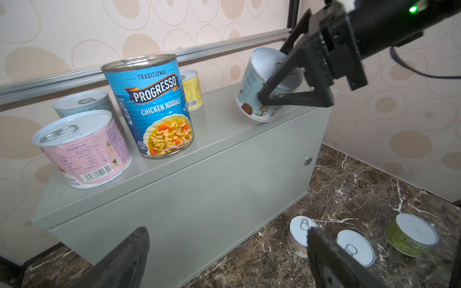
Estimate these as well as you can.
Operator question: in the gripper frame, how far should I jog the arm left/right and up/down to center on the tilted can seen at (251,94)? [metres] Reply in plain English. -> To line the gripper up with the tilted can seen at (251,94) in its own frame, it should move 0.036 m right and 0.045 m up.
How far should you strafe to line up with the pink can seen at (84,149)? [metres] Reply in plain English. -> In the left-right direction, the pink can seen at (84,149) is displaced from the claw by 0.152 m left.
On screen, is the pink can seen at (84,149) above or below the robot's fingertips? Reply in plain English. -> In the image, the pink can seen at (84,149) is above the robot's fingertips.
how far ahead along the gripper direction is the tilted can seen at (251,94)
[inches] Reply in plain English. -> The fingertips would draw level with the tilted can seen at (251,94) after a forward move of 6.6 in.
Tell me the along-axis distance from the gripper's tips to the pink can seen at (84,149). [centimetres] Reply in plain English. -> Counting only the direction the gripper points, the pink can seen at (84,149) is ahead of the jaw tips by 9.1 cm.
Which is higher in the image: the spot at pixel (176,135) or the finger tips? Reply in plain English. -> The spot at pixel (176,135) is higher in the image.
